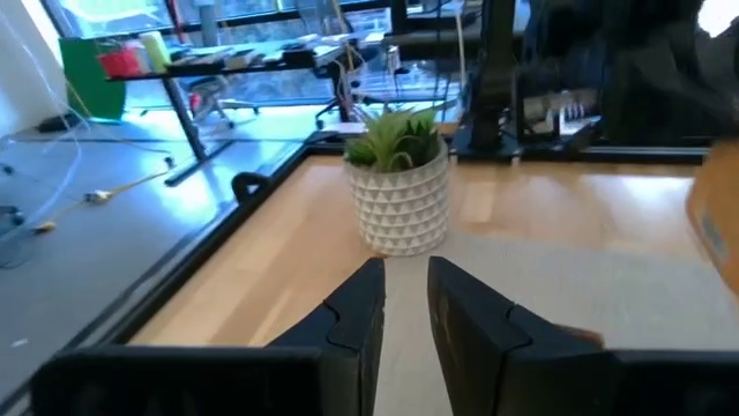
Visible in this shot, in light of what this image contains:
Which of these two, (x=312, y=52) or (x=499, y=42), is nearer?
(x=499, y=42)

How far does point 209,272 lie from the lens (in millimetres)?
518

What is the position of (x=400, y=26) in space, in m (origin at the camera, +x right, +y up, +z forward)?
(0.077, 0.518, 1.040)

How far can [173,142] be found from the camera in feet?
11.25

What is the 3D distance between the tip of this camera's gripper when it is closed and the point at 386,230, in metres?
0.36

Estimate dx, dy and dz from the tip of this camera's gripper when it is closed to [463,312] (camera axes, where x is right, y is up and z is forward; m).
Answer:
(0.008, -0.001, -0.035)

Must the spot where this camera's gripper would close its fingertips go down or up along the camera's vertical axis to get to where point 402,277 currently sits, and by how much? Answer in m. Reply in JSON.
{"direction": "down", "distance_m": 0.062}

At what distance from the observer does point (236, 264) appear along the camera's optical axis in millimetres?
528

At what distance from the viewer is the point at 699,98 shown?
0.656 ft

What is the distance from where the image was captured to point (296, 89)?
3.85 m

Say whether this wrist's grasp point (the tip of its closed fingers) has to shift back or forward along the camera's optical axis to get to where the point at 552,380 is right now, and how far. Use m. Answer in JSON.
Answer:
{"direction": "back", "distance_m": 0.063}

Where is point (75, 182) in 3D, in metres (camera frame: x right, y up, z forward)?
(-2.235, 0.224, 2.784)

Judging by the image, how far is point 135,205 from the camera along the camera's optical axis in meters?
2.46

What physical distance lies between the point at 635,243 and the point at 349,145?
37.7 centimetres

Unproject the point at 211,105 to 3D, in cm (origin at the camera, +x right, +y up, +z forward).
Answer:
(-173.2, 114.2, 401.2)

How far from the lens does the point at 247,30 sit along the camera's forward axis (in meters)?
3.81

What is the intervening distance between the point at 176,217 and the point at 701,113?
249.7 centimetres

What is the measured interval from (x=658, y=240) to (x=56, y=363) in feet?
1.88

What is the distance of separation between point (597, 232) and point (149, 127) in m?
4.33

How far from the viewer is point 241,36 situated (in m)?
3.86

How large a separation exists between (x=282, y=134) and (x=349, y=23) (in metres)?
1.07

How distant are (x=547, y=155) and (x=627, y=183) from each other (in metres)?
0.13

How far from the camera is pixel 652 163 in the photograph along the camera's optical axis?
0.60m

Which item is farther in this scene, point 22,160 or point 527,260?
point 22,160

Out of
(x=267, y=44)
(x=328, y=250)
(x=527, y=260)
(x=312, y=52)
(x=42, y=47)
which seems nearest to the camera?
(x=527, y=260)

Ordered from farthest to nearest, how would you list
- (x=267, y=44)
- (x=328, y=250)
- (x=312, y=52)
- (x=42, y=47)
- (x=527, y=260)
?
(x=42, y=47) > (x=267, y=44) > (x=312, y=52) > (x=328, y=250) > (x=527, y=260)

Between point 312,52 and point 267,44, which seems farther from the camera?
point 267,44
